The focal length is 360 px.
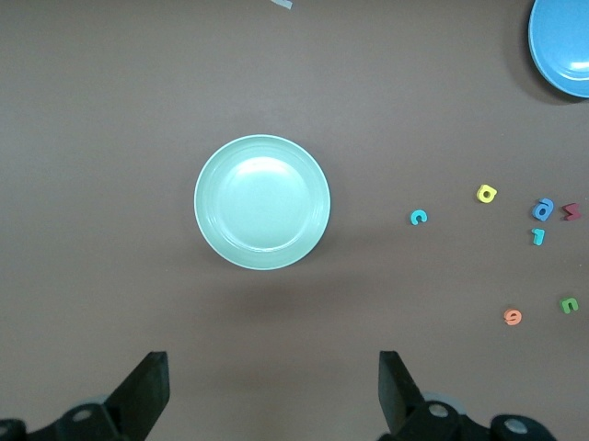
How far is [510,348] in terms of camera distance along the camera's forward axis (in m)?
0.592

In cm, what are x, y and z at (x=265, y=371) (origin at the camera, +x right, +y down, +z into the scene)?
(-5.2, 24.2, 58.5)

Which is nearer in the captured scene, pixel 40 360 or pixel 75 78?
pixel 75 78

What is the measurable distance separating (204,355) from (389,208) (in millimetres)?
379

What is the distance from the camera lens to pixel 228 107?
0.522 metres

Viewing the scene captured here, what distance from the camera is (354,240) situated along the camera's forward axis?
0.556 meters

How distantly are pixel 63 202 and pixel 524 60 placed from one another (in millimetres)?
722

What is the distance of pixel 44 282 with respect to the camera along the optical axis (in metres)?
0.553

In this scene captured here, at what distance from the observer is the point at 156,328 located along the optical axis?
56.9 cm

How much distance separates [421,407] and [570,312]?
636 millimetres

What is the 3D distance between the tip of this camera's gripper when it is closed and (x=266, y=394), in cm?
48.2

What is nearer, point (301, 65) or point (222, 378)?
point (301, 65)

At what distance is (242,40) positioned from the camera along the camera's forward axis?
50.9 cm

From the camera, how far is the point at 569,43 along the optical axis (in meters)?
0.519

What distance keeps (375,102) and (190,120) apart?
0.273m

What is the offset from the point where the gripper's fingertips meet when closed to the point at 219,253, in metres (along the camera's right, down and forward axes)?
(-0.106, -0.020, 0.367)

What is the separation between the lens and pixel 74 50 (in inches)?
19.86

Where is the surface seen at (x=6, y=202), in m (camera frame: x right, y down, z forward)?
(-0.438, -0.033, 0.533)

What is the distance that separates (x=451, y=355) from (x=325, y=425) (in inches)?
9.60

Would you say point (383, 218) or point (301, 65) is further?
point (383, 218)

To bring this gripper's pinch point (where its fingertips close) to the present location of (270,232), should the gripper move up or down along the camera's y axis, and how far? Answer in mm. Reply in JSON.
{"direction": "up", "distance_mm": 50}

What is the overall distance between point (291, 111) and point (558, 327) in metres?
0.561

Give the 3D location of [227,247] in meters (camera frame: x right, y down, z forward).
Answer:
(-0.105, 0.035, 0.539)

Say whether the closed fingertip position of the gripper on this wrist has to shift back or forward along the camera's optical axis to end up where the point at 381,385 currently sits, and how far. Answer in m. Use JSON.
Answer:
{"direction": "back", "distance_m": 0.019}

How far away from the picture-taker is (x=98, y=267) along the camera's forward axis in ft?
1.810
